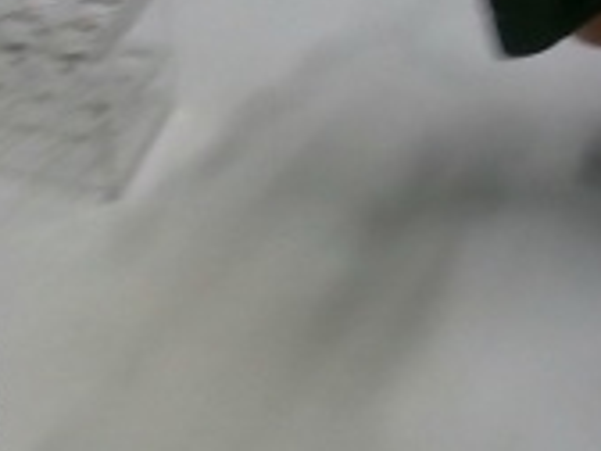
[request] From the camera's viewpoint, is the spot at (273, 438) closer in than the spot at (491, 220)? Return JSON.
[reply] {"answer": true}
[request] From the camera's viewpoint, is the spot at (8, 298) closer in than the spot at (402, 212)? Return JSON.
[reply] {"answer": true}
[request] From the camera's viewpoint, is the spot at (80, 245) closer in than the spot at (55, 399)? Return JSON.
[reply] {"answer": false}
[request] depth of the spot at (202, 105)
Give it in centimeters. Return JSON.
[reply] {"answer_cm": 39.3}
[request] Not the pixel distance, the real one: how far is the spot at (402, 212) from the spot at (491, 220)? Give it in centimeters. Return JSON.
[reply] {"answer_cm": 3.9}
